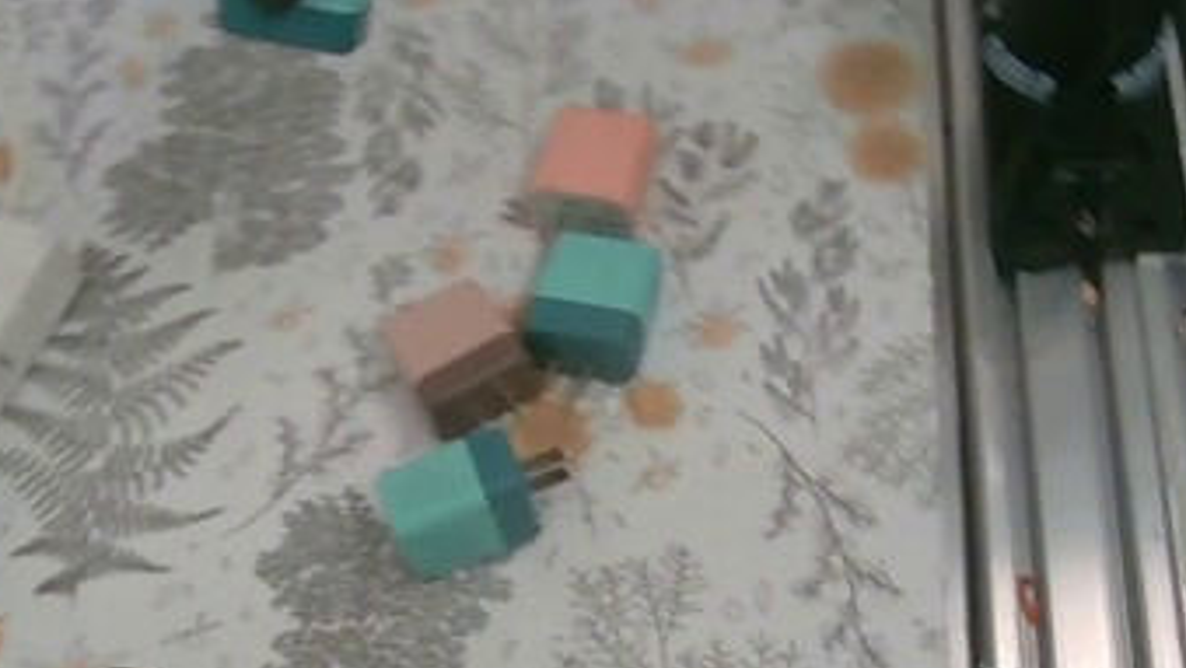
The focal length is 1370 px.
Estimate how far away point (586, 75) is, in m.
0.57
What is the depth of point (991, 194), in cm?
51.1
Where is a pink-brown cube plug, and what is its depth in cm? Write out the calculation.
Position in the image: (596, 169)
Edge pixels: (536, 165), (651, 181)
Size in the image = √((651 - 536)² + (181 - 165)²) = 116 px
Physical size ≈ 4.3 cm
Distance = focal length · physical size / size in the image = 1370 · 4.3 / 116 = 50.8 cm
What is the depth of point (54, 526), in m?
0.50
